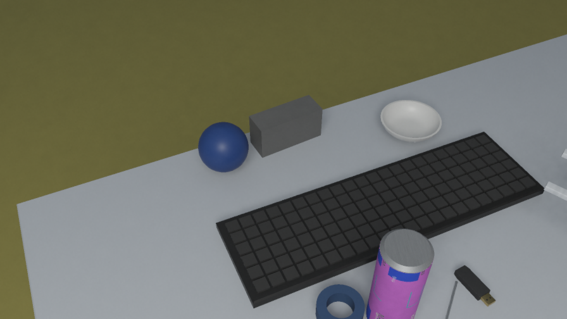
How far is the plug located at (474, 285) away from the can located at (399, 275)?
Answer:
I'd say 6.8 in.
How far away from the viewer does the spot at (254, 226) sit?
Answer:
Approximately 27.5 in.
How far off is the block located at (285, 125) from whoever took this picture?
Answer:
31.2 in or so.
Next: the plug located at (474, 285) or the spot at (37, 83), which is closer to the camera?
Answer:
Pretty sure it's the plug located at (474, 285).
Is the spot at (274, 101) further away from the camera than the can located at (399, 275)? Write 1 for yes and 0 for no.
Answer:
1
